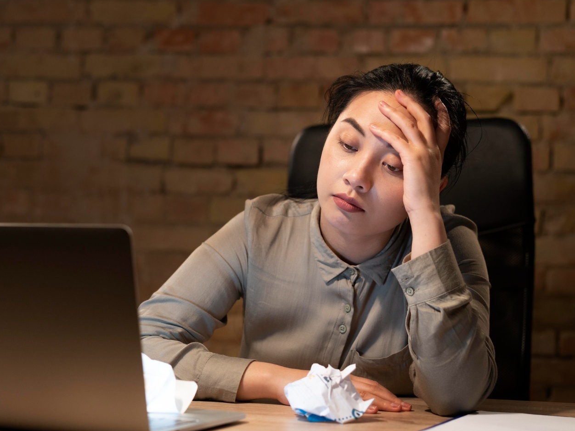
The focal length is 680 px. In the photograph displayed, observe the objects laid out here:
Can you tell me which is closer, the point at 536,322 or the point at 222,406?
the point at 222,406

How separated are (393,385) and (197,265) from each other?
411mm

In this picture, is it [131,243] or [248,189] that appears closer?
[131,243]

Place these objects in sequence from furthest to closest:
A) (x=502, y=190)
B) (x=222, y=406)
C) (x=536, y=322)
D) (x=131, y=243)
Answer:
1. (x=536, y=322)
2. (x=502, y=190)
3. (x=222, y=406)
4. (x=131, y=243)

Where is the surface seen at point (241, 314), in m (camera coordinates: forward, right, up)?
(2.18, -0.15, -0.32)

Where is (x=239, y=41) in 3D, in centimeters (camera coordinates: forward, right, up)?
(218, -15, 56)

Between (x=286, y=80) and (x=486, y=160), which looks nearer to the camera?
(x=486, y=160)

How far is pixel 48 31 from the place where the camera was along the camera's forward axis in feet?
7.49

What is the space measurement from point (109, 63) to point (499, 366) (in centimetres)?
156

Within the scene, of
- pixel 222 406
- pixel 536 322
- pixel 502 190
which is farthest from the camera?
pixel 536 322

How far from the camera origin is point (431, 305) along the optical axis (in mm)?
1000

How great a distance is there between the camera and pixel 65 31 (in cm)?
227

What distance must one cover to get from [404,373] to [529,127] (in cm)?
109

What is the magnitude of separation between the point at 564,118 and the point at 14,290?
5.80 ft

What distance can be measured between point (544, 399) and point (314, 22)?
1.33 m

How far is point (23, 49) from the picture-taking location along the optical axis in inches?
90.3

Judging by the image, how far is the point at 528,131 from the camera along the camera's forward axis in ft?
6.67

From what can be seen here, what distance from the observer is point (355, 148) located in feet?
3.68

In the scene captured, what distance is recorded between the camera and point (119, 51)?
2.25 m

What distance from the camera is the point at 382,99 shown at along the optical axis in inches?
46.8

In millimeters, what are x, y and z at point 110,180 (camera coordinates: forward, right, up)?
(2251, -586, 117)

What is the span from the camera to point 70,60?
227 centimetres

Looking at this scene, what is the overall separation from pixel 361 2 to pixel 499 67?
46 centimetres
